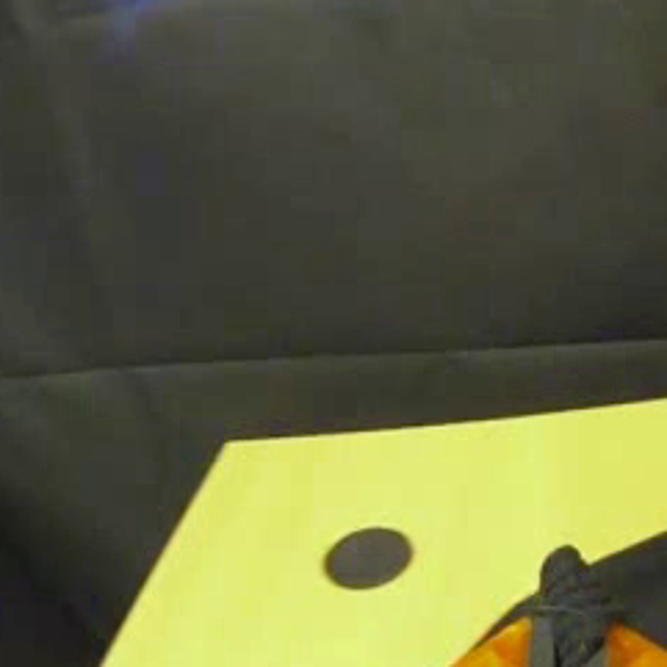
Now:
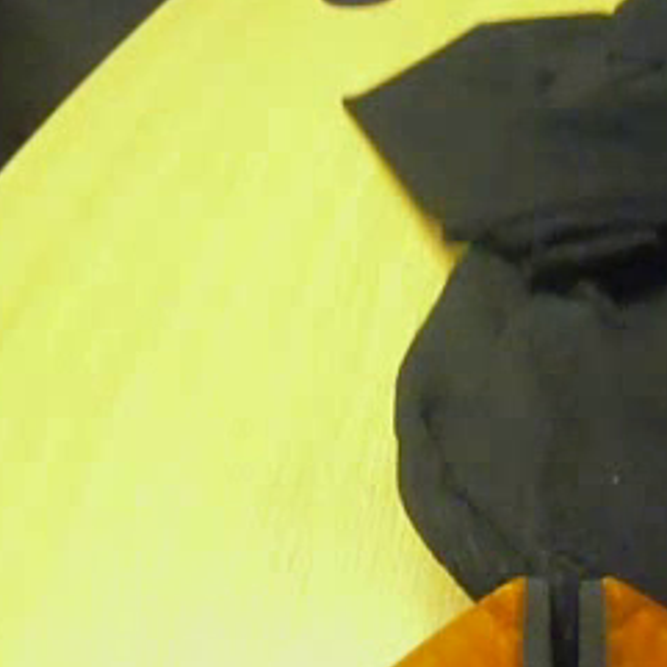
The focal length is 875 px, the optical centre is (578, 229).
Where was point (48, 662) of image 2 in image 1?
out of view
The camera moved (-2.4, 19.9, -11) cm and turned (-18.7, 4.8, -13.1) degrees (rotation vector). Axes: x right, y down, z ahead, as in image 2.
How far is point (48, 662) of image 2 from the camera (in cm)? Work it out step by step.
Same point in image 1: out of view, so can't triangulate
Estimated depth ≈ 19.0 cm
